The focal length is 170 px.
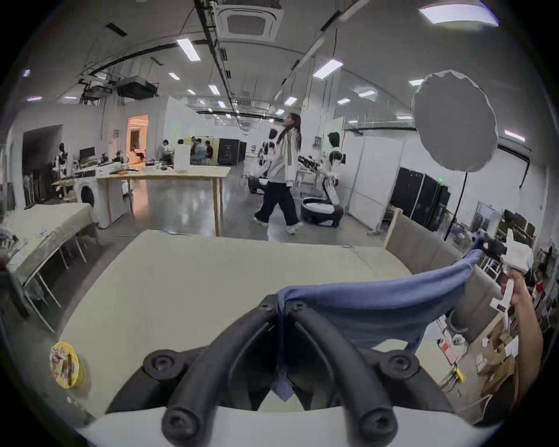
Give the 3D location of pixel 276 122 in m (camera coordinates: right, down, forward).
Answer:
(-0.140, -4.779, 6.880)

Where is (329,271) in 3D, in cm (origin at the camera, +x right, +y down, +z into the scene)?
(29.8, 28.7, 93.3)

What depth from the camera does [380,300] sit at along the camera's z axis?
0.118 metres

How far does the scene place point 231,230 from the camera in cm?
222.9

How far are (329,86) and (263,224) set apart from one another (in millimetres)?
5820

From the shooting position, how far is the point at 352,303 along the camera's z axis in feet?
0.388

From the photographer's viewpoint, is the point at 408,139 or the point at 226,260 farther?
the point at 408,139

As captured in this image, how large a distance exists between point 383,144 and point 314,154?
3.276 meters

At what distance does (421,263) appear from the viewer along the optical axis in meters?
0.894

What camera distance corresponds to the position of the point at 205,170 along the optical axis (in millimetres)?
1791

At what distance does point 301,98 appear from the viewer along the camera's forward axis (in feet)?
19.195

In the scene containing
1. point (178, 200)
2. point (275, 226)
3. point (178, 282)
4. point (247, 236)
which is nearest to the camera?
point (178, 282)

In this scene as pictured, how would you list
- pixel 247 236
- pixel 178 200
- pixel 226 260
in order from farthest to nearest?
pixel 178 200, pixel 247 236, pixel 226 260

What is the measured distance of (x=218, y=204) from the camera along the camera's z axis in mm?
2930

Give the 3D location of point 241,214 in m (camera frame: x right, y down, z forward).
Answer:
(-0.641, -0.151, 2.747)

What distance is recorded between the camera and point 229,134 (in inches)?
261.09

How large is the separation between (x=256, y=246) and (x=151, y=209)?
2.534 meters

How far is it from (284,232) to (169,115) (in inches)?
258.77

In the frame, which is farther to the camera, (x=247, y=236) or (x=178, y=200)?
(x=178, y=200)

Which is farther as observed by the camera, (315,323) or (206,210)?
(206,210)

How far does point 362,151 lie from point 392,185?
1.142 m

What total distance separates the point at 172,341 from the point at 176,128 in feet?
25.487

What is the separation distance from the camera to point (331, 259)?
106.5 cm
